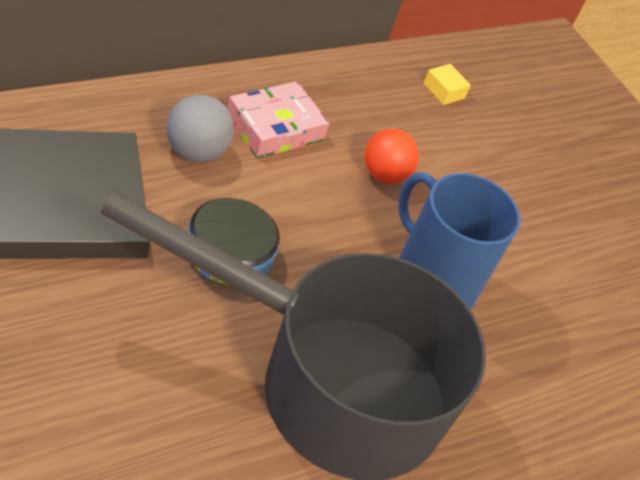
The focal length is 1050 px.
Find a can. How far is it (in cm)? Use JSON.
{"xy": [237, 232], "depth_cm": 96.5}
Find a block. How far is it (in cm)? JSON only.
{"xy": [446, 84], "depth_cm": 121.0}
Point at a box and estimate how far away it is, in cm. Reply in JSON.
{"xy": [277, 119], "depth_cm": 109.0}
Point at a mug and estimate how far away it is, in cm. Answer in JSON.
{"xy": [469, 217], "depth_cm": 102.0}
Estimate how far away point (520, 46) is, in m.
1.333
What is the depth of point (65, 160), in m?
0.984
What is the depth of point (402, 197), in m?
1.024
